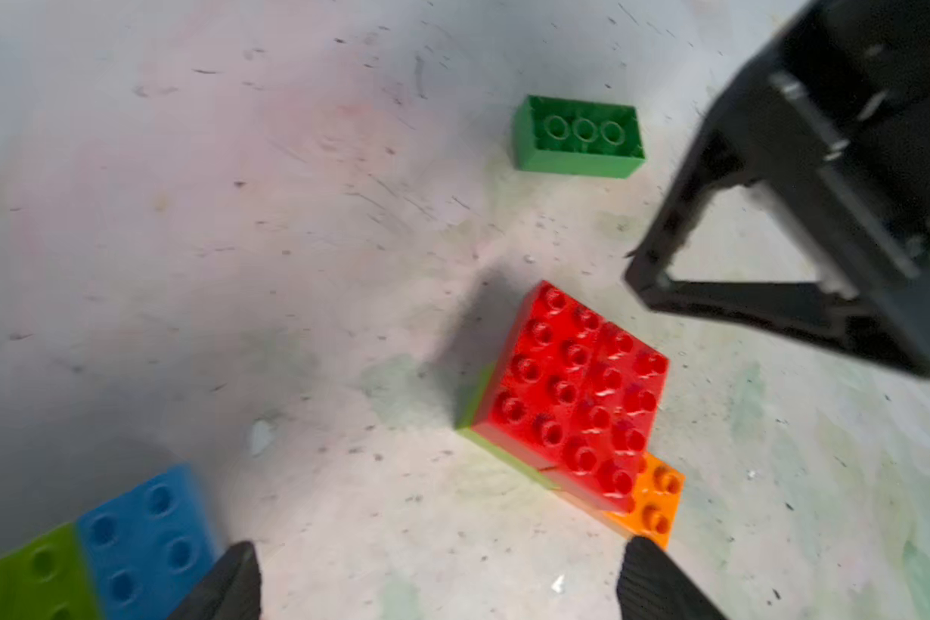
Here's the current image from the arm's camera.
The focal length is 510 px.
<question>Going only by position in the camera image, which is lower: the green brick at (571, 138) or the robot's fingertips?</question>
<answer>In the camera image, the robot's fingertips appear lower than the green brick at (571, 138).</answer>
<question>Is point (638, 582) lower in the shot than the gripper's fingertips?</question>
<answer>Yes.</answer>
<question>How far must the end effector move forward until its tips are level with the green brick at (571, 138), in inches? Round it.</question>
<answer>8 inches forward.</answer>
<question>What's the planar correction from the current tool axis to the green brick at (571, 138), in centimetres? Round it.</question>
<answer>Shift 7 centimetres to the right and 2 centimetres up.</answer>
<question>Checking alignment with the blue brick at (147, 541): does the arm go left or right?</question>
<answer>Easy: left.</answer>
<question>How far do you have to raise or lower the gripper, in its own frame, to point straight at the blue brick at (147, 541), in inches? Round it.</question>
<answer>For the arm to point straight at the blue brick at (147, 541), its up/down shift in the end effector's frame is 2 inches down.</answer>
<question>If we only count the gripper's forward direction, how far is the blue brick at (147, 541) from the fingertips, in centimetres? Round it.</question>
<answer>Around 4 centimetres forward.</answer>
